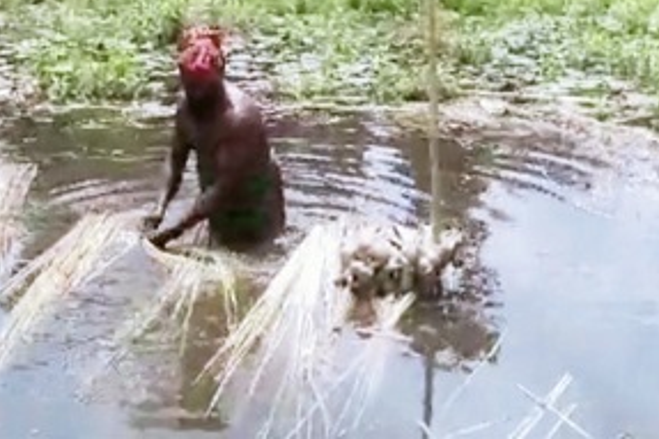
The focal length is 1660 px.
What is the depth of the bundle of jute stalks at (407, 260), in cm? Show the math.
Opposite edges: (342, 246), (460, 246)
Physical size ≈ 37.3 cm
Apparent size = 460 - 342 = 118 px
Depth = focal length × physical size / apparent size = 1660 × 37.3 / 118 = 524.7 cm
